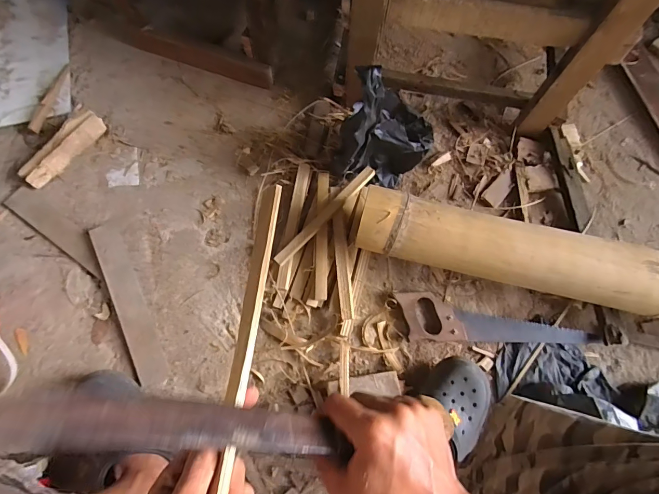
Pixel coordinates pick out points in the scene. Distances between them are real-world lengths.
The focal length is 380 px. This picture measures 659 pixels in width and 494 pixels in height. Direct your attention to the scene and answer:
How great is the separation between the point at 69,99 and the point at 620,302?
1219mm

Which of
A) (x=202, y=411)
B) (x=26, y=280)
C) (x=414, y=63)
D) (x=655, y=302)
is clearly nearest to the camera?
(x=202, y=411)

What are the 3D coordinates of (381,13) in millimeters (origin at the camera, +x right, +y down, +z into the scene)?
(90, -407, 657)

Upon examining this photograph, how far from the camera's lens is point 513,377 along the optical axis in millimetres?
721

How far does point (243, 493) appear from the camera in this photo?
265mm

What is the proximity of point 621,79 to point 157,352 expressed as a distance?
119.1 cm

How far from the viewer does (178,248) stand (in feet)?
2.53

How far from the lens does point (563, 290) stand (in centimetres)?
64.6

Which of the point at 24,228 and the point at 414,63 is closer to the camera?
the point at 24,228

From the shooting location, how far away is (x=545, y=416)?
0.48 metres

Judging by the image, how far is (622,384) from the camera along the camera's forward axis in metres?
0.71

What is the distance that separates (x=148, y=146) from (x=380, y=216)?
56.6 centimetres

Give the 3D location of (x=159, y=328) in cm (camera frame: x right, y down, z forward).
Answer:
(-32.2, 15.4, 71.6)

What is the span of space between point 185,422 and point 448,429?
233 mm

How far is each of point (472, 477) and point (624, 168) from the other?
747 mm

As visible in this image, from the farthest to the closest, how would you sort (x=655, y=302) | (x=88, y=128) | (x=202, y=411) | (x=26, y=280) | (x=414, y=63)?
1. (x=414, y=63)
2. (x=88, y=128)
3. (x=26, y=280)
4. (x=655, y=302)
5. (x=202, y=411)

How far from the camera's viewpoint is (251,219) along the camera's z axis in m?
0.79

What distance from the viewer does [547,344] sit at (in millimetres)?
736

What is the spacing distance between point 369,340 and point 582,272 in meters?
0.39

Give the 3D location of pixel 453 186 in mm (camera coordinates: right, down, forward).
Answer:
(270, -133, 824)

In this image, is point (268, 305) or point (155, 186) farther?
point (155, 186)

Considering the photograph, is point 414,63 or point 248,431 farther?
point 414,63

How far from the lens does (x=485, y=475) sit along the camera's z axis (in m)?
0.47
